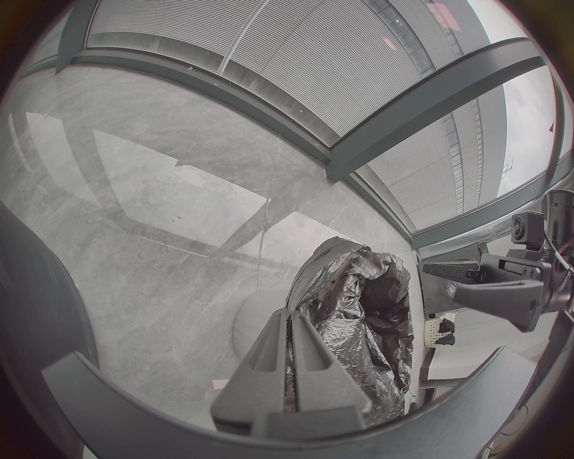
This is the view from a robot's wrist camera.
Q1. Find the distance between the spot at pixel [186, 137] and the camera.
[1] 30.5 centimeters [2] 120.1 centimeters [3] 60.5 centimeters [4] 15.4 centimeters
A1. 1

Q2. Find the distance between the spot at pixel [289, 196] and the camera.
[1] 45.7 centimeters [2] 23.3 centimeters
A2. 1

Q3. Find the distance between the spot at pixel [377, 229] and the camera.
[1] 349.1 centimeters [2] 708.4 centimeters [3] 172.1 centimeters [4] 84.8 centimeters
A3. 4

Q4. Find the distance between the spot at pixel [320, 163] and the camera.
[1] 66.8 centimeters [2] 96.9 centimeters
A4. 1

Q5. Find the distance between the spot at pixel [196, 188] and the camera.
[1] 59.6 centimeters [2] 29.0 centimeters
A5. 2

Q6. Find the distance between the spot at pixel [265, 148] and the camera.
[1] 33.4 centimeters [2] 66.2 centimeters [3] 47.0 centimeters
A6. 3

